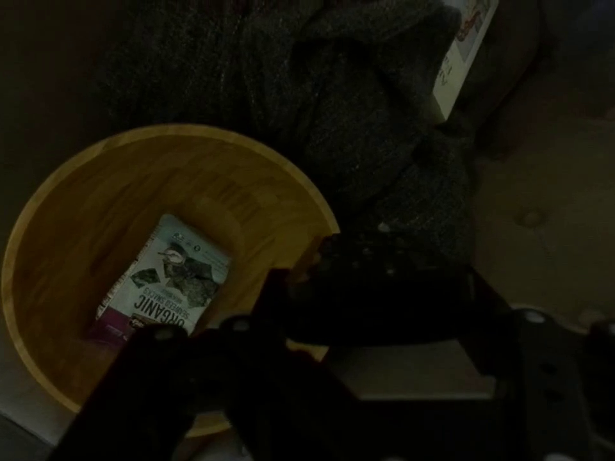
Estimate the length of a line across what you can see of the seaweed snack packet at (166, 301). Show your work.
True size ≈ 8.7 cm
Edge pixels: (125, 271), (197, 323)
Size in pixels = √((197 - 125)² + (323 - 271)²) = 89 px
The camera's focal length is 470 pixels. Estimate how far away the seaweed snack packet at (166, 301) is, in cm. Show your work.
Depth = focal length × true size / size in pixels = 470 × 8.7 / 89 = 45.9 cm
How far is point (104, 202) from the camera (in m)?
0.439
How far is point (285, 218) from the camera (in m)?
0.454
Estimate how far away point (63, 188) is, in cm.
36.1
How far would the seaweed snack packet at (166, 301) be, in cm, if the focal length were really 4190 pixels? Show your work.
Depth = focal length × true size / size in pixels = 4190 × 8.7 / 89 = 409.6 cm
